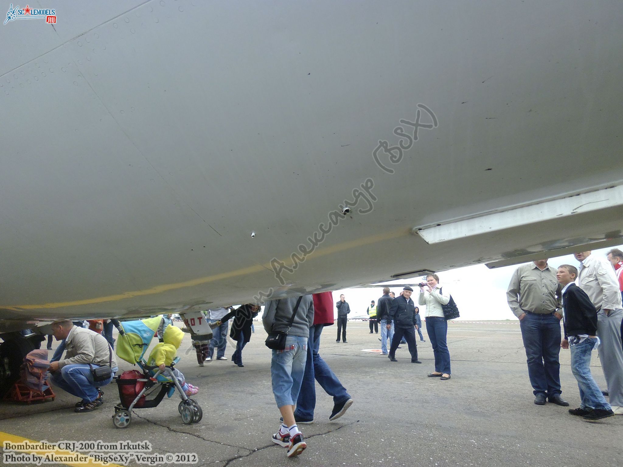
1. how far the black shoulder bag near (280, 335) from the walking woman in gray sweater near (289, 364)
0.24 m
